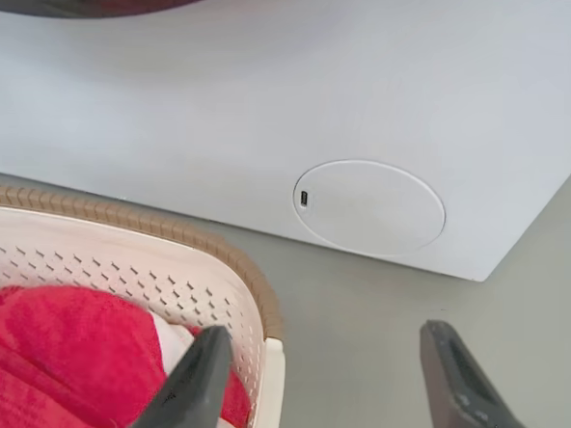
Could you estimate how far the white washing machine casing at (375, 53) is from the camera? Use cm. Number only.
21.5
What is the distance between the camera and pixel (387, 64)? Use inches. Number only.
8.6
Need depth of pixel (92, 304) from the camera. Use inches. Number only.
11.5
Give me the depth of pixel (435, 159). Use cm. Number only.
26.6
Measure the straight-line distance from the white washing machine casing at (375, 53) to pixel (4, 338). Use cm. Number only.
25.5
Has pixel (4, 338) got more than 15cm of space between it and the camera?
Yes.
